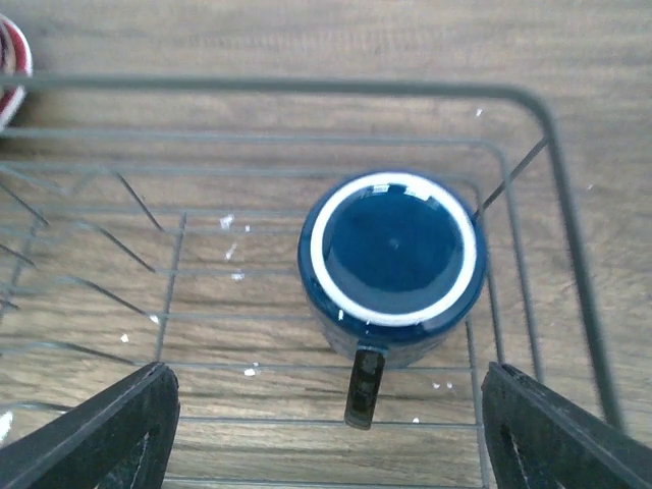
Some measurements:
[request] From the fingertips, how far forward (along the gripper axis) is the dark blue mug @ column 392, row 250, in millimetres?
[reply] Approximately 84 millimetres
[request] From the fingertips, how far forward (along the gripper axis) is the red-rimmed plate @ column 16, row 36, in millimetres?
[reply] Approximately 319 millimetres
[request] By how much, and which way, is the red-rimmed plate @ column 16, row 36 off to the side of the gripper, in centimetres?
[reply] 27.8 centimetres to the left
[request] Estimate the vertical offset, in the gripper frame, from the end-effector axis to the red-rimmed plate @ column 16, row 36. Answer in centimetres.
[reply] 9.1 centimetres up
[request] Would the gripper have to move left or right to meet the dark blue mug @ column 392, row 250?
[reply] Right
